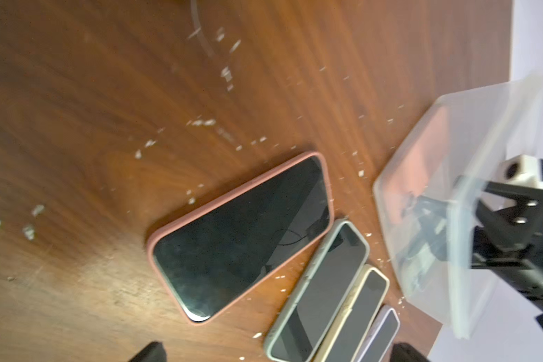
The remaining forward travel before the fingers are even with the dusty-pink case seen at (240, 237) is 3.3 inches.
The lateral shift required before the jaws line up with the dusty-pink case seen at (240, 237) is 1.0 inches left.
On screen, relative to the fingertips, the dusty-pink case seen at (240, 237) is higher.
